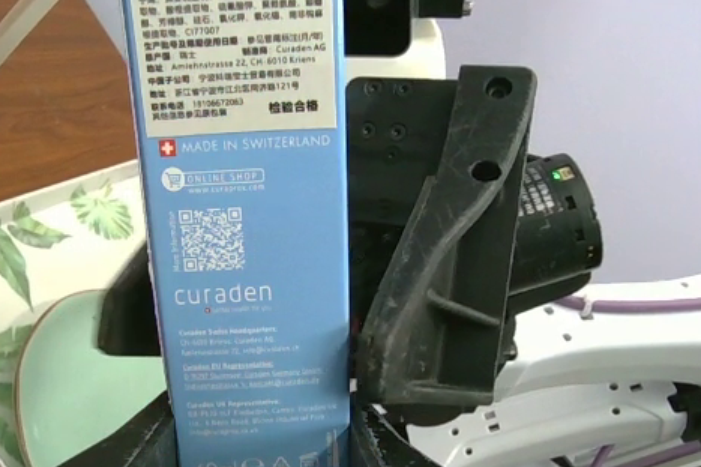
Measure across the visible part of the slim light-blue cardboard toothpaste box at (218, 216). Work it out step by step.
Real span ~ 3.6 cm
Endpoints: (147, 218), (345, 213)
Span in pixels = sqrt((345 - 147)**2 + (218 - 213)**2) = 198 px
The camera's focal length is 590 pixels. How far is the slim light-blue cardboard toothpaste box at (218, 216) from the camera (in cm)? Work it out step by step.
Depth = focal length * real span / span in pixels = 590 * 3.6 / 198 = 10.7 cm
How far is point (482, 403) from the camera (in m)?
0.16
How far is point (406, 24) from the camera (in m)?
0.21
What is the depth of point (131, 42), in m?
0.10
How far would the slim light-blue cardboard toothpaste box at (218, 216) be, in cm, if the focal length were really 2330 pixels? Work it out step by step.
Depth = focal length * real span / span in pixels = 2330 * 3.6 / 198 = 42.4 cm
